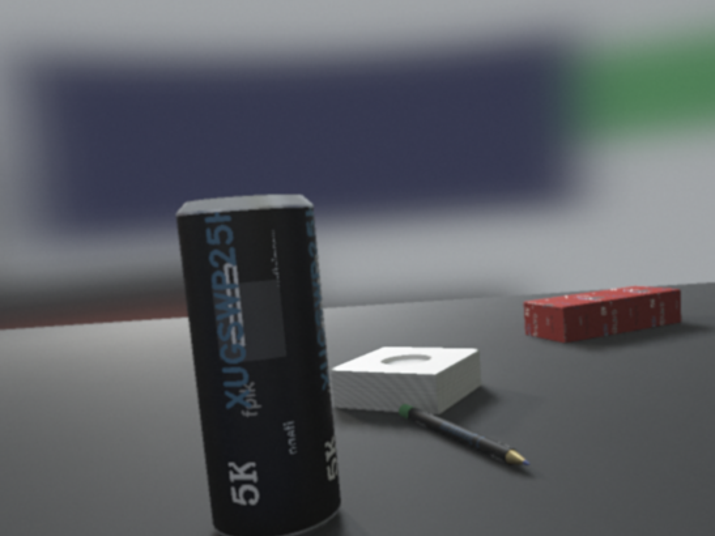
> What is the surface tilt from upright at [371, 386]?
about 0 degrees
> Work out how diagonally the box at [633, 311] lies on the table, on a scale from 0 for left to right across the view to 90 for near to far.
about 20 degrees
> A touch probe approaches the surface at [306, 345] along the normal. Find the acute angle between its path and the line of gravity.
about 90 degrees
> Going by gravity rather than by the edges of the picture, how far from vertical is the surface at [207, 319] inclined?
about 0 degrees
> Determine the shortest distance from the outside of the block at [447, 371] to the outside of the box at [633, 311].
about 0.155 meters
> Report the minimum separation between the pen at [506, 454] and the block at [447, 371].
about 0.005 meters
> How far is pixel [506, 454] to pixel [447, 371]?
about 0.113 meters
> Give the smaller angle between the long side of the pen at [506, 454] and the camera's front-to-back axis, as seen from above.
about 25 degrees
